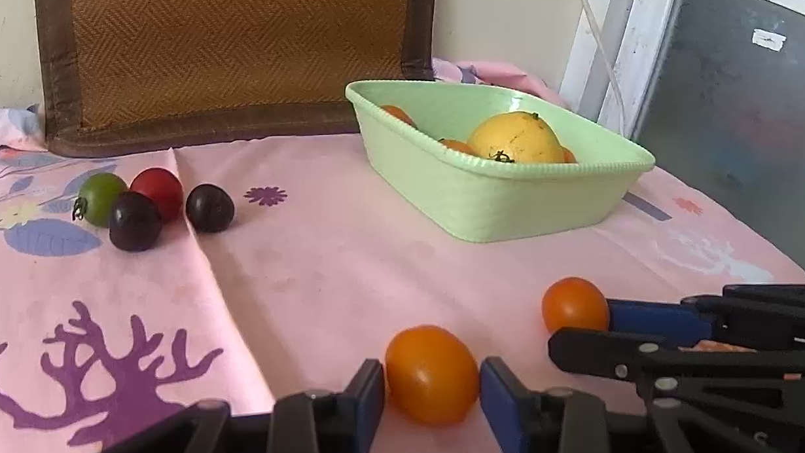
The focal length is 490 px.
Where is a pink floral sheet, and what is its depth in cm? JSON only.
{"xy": [46, 344], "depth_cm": 14.3}
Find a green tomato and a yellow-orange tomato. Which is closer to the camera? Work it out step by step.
Green tomato: at (100, 190), depth ≈ 20.3 cm
Yellow-orange tomato: at (431, 373), depth ≈ 14.4 cm
Compare the depths: 14.4 < 20.3
Closer to the camera: yellow-orange tomato
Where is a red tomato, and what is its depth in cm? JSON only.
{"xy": [158, 184], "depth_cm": 21.7}
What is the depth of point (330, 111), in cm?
41.1
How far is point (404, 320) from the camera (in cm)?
20.3
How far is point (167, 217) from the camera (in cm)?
22.0
